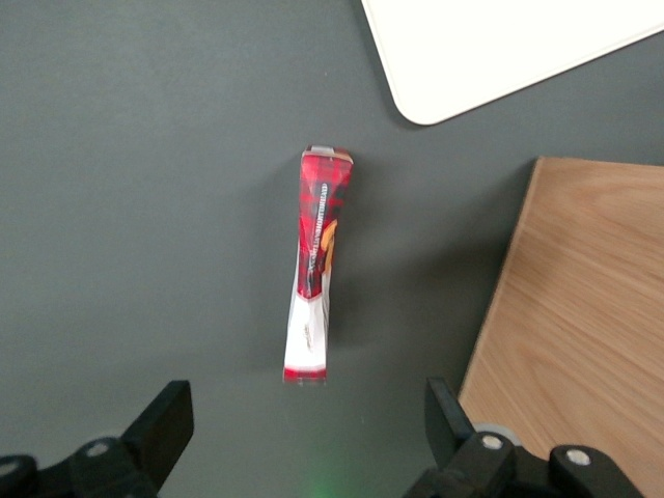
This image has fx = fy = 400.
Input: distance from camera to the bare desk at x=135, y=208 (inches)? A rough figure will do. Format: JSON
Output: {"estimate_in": 16}
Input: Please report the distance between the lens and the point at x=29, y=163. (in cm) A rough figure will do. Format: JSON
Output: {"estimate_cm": 40}
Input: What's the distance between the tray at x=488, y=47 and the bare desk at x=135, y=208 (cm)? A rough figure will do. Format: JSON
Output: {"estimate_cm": 39}
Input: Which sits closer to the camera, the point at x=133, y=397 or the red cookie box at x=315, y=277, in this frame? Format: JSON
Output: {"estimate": "red cookie box at x=315, y=277"}
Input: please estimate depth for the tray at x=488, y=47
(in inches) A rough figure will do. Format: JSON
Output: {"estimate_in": 15}
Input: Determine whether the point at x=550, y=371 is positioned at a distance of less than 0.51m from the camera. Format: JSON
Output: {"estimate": true}
